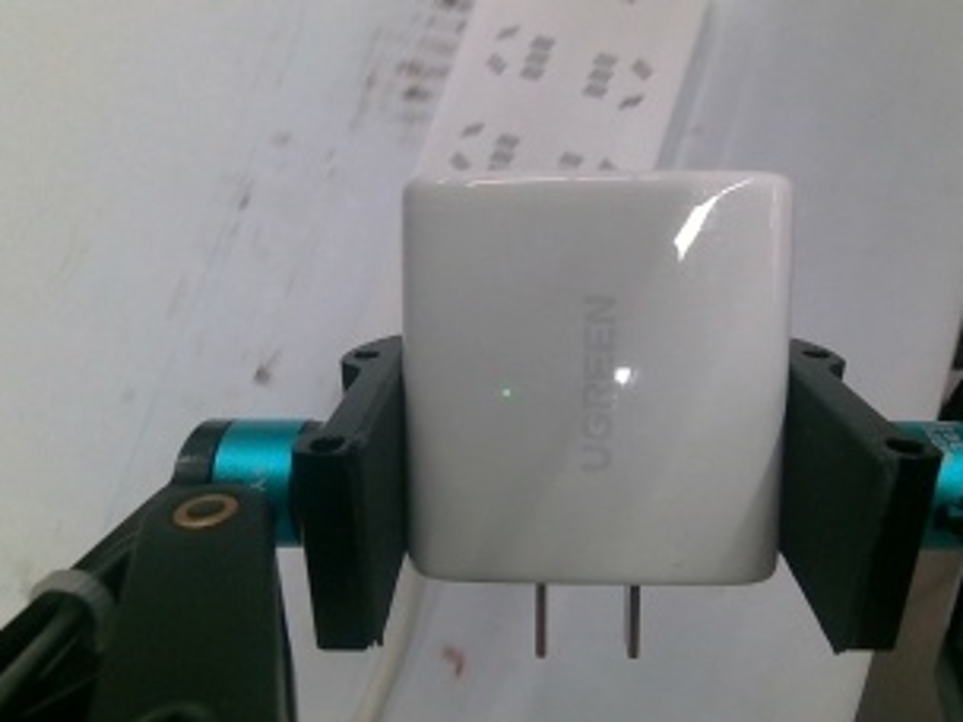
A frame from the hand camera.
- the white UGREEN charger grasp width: 5.0 cm
